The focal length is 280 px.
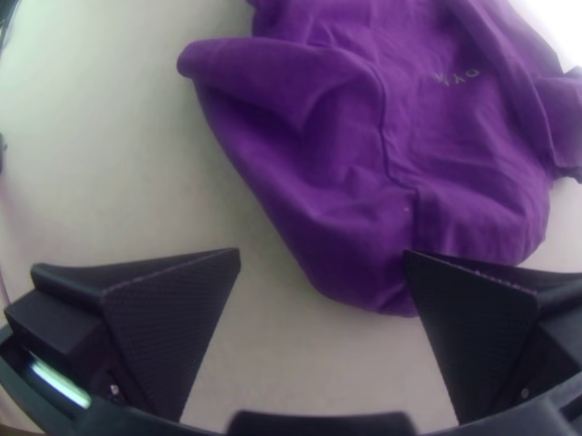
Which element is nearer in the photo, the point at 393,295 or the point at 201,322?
the point at 201,322

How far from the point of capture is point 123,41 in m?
0.151

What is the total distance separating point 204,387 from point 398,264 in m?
0.133

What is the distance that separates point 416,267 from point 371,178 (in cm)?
4.3

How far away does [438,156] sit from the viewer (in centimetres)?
12.8

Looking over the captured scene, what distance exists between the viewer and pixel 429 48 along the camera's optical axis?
5.95 inches

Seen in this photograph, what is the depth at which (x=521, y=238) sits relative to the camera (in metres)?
0.106

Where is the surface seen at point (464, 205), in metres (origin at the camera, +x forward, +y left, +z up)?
(0.105, -0.075, 0.004)

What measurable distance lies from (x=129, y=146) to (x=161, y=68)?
0.057 metres

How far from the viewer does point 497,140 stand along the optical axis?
0.130 metres

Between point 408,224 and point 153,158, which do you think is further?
point 153,158

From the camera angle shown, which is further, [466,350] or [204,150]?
[204,150]

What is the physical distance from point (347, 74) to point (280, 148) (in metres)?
0.043

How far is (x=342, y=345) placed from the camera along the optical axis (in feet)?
0.482

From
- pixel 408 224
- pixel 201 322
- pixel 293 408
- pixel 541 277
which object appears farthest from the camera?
pixel 293 408

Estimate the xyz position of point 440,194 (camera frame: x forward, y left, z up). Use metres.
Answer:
(0.106, -0.064, 0.009)

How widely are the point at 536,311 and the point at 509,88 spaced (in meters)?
0.189

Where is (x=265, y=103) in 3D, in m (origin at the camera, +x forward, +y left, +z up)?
(0.110, 0.012, 0.048)

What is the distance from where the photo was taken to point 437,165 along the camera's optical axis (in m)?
0.125

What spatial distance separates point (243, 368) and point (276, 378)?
0.020 metres

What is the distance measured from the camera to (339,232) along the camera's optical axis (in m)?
0.105

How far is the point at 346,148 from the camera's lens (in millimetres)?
113

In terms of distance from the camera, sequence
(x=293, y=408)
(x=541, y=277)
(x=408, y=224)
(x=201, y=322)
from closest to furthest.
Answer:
1. (x=541, y=277)
2. (x=201, y=322)
3. (x=408, y=224)
4. (x=293, y=408)
